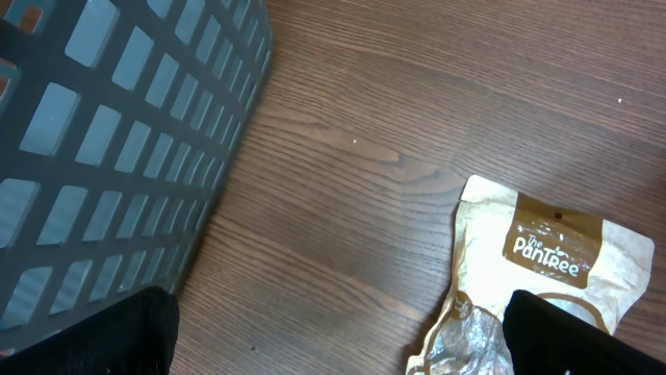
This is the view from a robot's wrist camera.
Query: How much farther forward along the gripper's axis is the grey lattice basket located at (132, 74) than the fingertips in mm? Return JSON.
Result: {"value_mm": 86}
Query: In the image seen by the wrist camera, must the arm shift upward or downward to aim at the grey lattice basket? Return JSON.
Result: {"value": "up"}
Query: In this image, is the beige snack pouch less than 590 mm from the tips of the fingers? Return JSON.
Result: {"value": true}
